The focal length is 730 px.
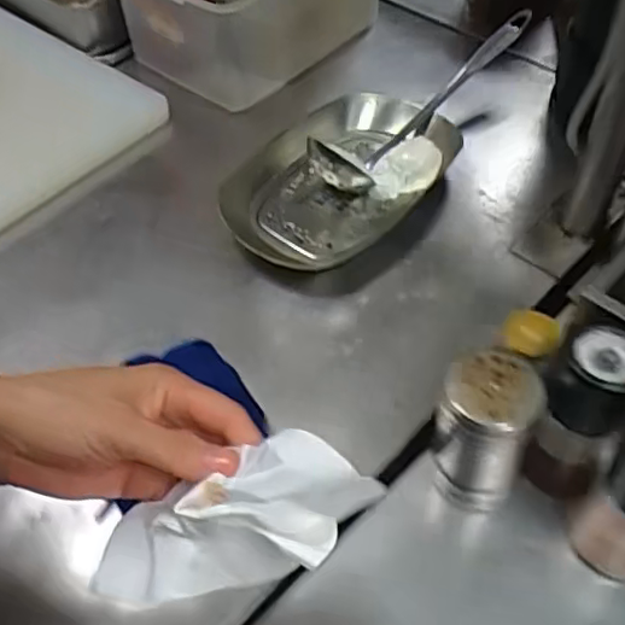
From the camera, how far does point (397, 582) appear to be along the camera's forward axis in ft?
1.602

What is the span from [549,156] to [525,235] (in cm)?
10.8

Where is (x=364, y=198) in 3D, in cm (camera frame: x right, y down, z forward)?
(4.9, -10.6, 68.3)

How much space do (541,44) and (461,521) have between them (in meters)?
0.565

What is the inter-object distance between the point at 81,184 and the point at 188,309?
191 millimetres

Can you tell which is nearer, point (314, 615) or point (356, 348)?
point (314, 615)

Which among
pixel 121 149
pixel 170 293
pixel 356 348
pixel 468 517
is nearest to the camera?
pixel 468 517

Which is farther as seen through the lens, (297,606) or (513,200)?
(513,200)

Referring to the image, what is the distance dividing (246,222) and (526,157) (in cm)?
28.6

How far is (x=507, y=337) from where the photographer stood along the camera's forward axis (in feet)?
1.647

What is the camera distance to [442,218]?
67.0 cm

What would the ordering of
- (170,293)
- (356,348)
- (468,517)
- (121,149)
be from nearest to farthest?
(468,517), (356,348), (170,293), (121,149)

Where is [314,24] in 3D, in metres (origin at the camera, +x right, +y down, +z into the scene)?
(0.002, -0.365, 0.930)

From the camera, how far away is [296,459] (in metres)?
0.301

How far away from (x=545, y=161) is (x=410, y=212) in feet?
0.503

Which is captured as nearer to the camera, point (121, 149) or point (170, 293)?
point (170, 293)

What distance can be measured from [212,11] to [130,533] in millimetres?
518

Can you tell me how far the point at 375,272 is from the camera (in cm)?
62.9

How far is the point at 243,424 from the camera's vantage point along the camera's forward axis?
339mm

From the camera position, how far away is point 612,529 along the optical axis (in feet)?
1.510

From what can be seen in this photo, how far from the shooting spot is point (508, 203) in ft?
2.256

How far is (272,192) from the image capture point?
687 mm

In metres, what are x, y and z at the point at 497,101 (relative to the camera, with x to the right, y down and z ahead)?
(0.194, -0.221, 0.770)
